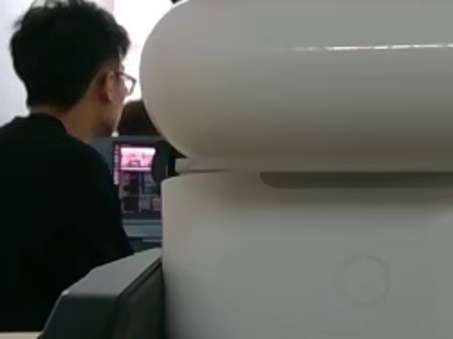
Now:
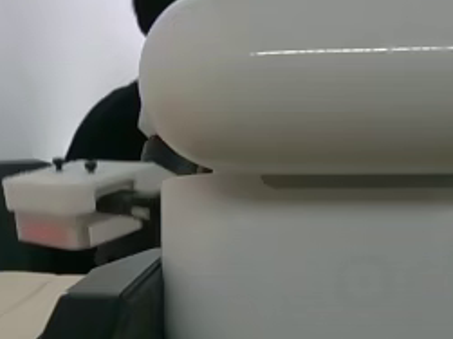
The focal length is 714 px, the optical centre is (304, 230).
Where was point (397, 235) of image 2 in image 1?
moved
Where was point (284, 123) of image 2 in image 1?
moved
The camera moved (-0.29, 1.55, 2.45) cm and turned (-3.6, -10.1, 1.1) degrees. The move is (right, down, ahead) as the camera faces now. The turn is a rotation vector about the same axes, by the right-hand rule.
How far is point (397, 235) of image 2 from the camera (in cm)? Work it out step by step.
Same point in image 1: it moved, so can't triangulate
Depth by eye ≈ 8.4 cm
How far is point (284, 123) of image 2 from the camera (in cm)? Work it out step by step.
Same point in image 1: it moved, so can't triangulate
Depth by eye ≈ 7.6 cm
